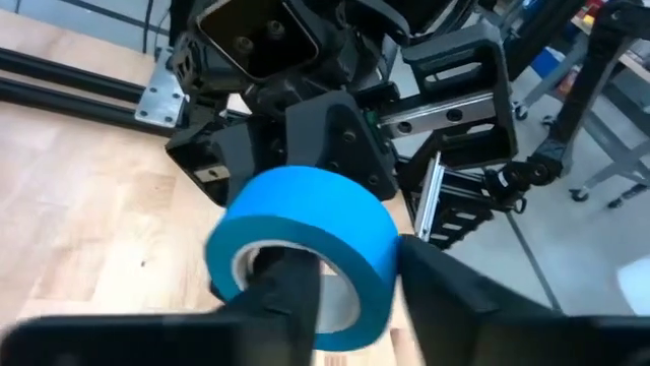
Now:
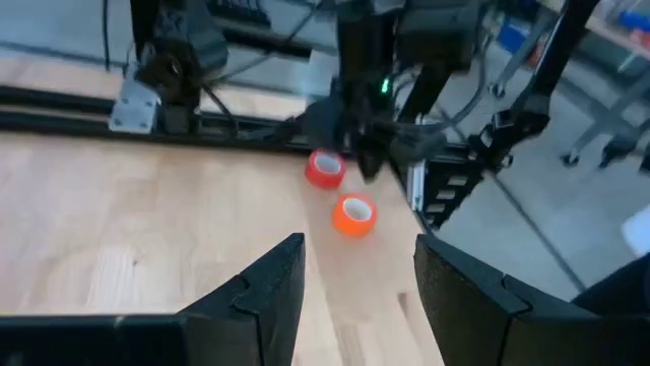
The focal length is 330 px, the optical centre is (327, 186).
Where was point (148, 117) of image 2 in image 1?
[174, 111]
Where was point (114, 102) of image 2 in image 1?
[142, 88]
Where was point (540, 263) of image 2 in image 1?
[531, 294]
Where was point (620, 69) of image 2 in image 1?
[648, 112]
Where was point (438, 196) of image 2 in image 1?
[445, 225]
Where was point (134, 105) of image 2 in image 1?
[162, 95]
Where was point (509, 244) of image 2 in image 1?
[503, 270]
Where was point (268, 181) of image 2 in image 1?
hidden
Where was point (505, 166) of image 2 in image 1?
[517, 208]
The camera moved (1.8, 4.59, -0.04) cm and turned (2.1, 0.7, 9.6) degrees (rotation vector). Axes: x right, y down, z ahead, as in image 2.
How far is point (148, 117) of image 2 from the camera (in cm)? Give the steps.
Match in image 1: (174, 111)
Lens distortion: small
Corrected for the turn = (174, 111) rotated by (-2.1, -0.7, -9.6) degrees = (161, 150)
Parallax in y = 150 - 117 = 33 px
Pixels from centre = 150 - 186 = -36 px
Depth = (focal length * move down - pixels from centre * move ahead) / parallax = (330 * 4.59 - (-36) * (-0.04)) / 33 = (1514.7 - 1.44) / 33 = 1513.26 / 33 = 45.9 cm
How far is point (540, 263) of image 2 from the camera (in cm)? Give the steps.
Match in image 1: (531, 294)
Lens distortion: small
Corrected for the turn = (531, 294) rotated by (-2.1, -0.7, -9.6) degrees = (544, 271)
Parallax in y = 271 - 263 = 8 px, too small to triangulate
Depth by eye ~ 190.6 cm
